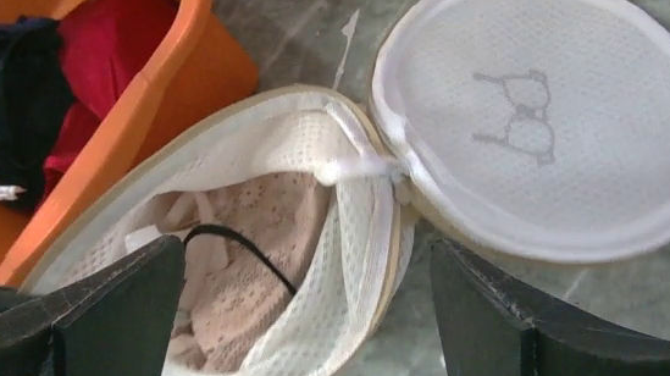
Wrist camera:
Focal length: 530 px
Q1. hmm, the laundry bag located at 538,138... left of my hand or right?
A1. Pretty sure it's right.

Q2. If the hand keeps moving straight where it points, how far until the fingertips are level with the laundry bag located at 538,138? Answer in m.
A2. Close to 0.10 m.

